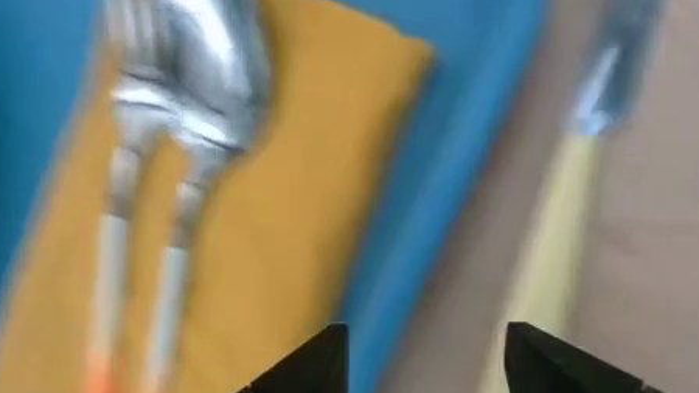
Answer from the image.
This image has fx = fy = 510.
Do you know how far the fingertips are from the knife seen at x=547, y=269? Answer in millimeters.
51
